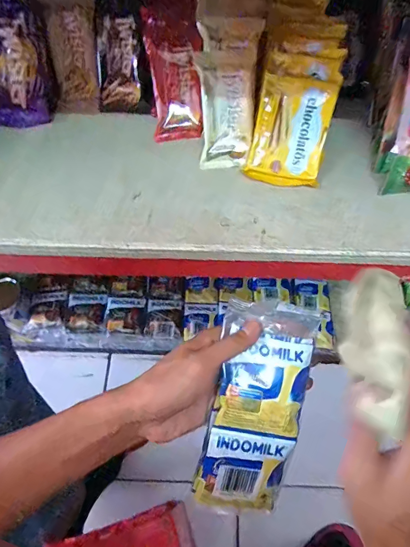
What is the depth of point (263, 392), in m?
0.316
